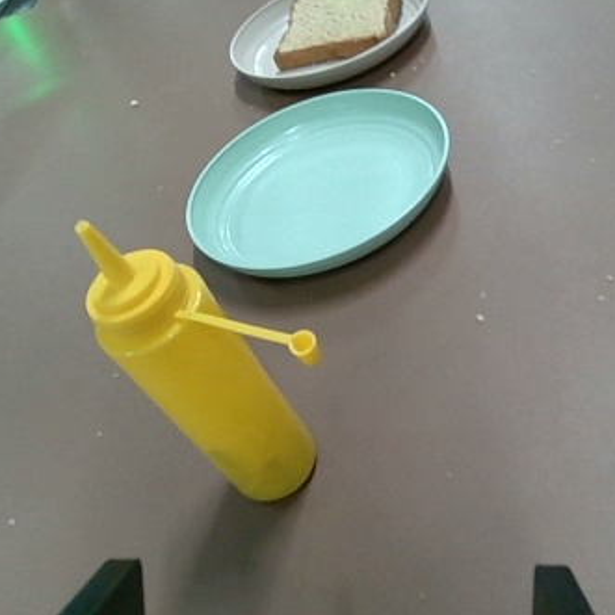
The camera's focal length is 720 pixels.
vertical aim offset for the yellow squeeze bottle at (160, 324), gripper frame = 1.9 inches up.
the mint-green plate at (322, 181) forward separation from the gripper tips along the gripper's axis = 15.5 inches.
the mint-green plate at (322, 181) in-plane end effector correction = 1.5 inches to the left / 4.8 inches up.
